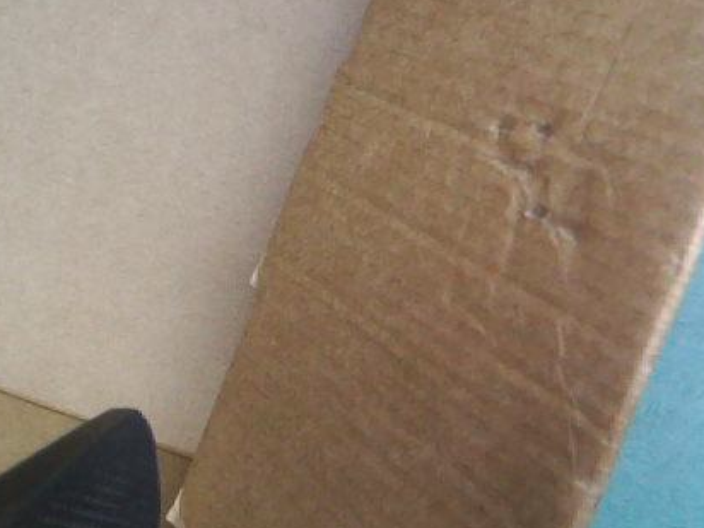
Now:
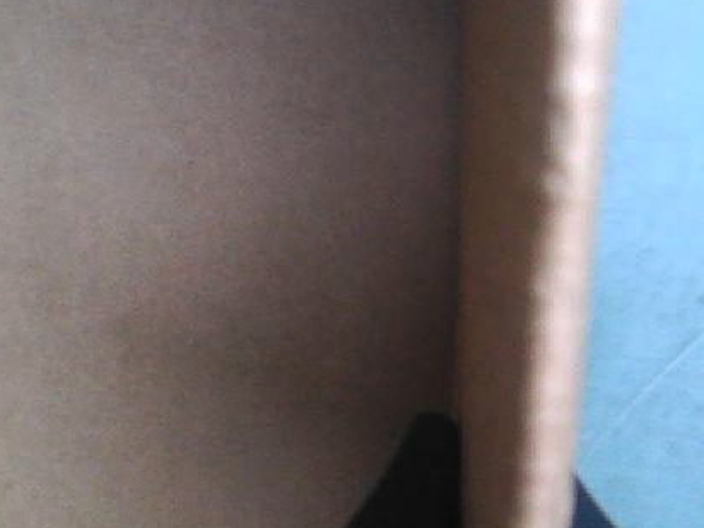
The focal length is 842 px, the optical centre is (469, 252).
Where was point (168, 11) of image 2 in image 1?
out of view
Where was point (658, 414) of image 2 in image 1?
out of view
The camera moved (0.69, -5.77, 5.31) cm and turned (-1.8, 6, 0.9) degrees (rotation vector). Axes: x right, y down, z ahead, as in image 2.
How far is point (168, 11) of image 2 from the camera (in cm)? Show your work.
In image 1: out of view, so can't triangulate
Depth ≈ 16.9 cm
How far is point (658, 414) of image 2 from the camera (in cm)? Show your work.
In image 1: out of view, so can't triangulate
Depth ≈ 19.1 cm
